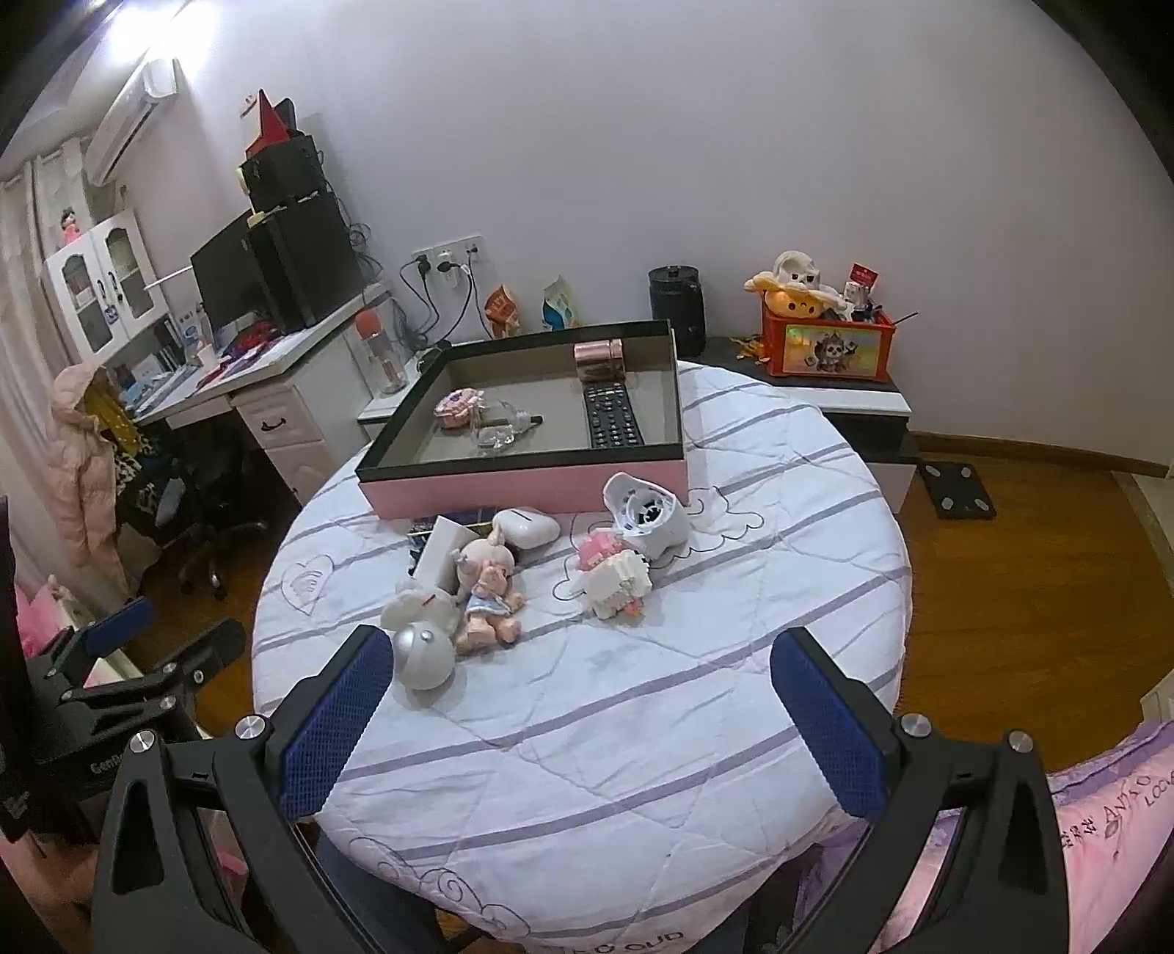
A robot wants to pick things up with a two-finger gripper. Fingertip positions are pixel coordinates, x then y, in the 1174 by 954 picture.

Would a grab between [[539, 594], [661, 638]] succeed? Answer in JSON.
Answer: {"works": false, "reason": "slips"}

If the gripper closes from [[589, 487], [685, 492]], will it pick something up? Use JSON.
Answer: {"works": false, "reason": "misses"}

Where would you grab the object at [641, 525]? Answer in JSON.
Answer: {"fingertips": [[580, 532], [688, 568]]}

